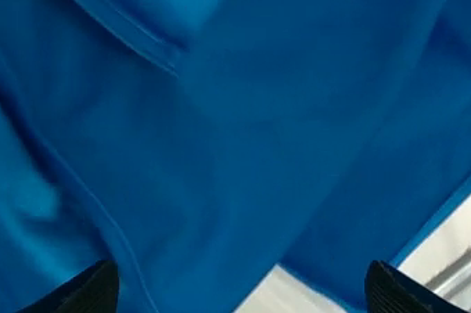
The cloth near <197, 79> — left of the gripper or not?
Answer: Yes.
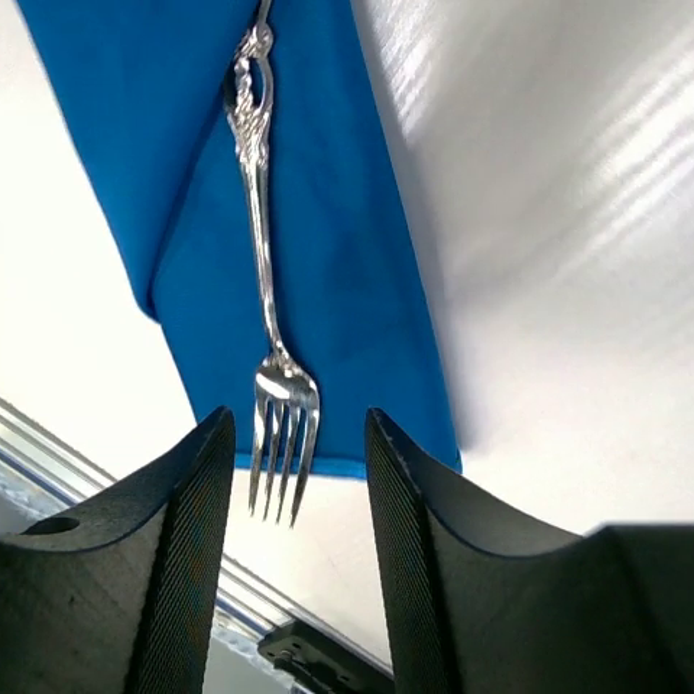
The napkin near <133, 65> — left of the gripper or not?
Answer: Yes.
